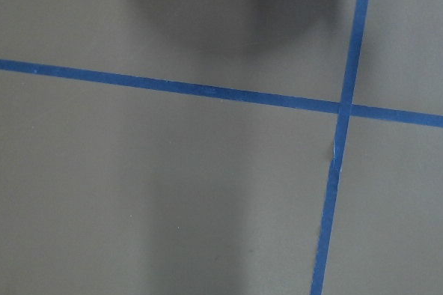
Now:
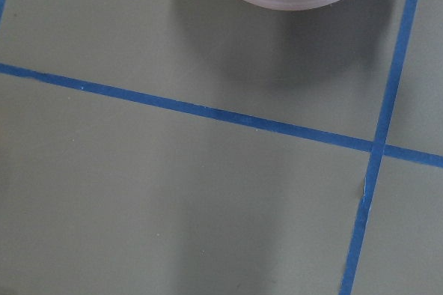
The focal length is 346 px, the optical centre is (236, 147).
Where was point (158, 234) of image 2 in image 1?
[131, 215]
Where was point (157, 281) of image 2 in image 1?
[135, 261]
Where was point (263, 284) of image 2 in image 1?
[241, 254]
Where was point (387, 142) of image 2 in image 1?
[353, 102]
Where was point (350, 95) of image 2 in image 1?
[314, 57]
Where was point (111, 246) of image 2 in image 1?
[84, 232]
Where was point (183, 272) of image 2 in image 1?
[161, 250]
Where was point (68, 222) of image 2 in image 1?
[38, 212]
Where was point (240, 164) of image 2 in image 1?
[208, 137]
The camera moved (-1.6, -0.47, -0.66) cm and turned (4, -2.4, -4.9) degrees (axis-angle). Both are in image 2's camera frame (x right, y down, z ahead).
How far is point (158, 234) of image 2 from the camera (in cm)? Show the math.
Same point in image 1: (131, 215)
Lens distortion: small
Corrected for the turn = (131, 215) rotated by (-4, 2.4, 4.9) degrees = (139, 231)
Disparity in x = 139 - 158 = -19 px
Pixels from centre = 139 - 236 = -97 px
Depth = (focal length × move right - pixels from centre × move ahead) / disparity = (346 × (-1.6) - (-97) × (-0.66)) / (-19) = (-553.6 - 64.02) / (-19) = -617.62 / (-19) = 32.5 cm
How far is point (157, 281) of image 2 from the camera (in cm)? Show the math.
Same point in image 1: (135, 261)
Lens distortion: small
Corrected for the turn = (135, 261) rotated by (-4, 2.4, 4.9) degrees = (138, 278)
Disparity in x = 138 - 157 = -19 px
Pixels from centre = 138 - 236 = -98 px
Depth = (focal length × move right - pixels from centre × move ahead) / disparity = (346 × (-1.6) - (-98) × (-0.66)) / (-19) = (-553.6 - 64.68) / (-19) = -618.28 / (-19) = 32.5 cm
